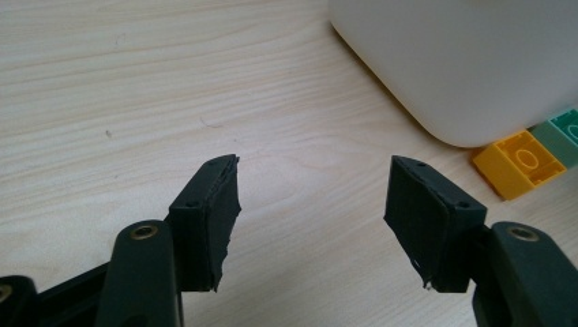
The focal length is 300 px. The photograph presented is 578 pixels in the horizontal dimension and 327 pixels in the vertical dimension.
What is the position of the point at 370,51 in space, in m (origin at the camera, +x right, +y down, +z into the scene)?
(0.056, -0.078, 0.204)

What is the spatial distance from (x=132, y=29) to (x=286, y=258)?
19.4 centimetres

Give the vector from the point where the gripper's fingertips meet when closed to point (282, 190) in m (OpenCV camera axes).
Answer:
(-0.013, 0.007, 0.047)

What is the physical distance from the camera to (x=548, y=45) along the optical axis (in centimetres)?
12.8

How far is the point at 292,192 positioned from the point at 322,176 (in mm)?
21

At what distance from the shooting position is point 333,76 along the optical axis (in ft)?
0.71

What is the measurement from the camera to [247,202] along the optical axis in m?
0.15

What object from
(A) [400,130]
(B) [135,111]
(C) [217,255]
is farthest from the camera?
(A) [400,130]

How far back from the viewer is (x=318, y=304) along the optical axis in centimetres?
13.3

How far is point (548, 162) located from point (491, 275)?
0.505 feet

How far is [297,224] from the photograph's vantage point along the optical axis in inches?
5.98

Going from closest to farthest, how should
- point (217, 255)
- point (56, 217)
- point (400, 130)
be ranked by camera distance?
point (217, 255), point (56, 217), point (400, 130)

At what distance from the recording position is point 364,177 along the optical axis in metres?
0.17

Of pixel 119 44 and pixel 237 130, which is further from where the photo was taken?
pixel 119 44

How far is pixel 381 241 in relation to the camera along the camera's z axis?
0.15 metres

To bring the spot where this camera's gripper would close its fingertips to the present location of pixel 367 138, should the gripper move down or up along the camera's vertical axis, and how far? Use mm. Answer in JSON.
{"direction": "up", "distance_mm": 24}

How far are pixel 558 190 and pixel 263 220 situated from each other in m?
0.19

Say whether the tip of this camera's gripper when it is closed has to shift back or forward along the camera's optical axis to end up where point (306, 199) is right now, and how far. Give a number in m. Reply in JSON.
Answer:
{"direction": "forward", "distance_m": 0.047}

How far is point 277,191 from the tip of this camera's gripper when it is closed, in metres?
0.05

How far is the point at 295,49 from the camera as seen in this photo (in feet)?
0.74

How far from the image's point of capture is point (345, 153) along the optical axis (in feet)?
0.59

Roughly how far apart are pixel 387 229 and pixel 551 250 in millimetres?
99

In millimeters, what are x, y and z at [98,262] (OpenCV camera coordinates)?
(-83, 43, 129)

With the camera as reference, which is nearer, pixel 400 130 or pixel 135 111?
pixel 135 111

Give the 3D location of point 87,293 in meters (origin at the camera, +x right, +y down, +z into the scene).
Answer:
(-0.042, 0.027, 0.061)

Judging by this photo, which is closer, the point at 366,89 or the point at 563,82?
the point at 563,82
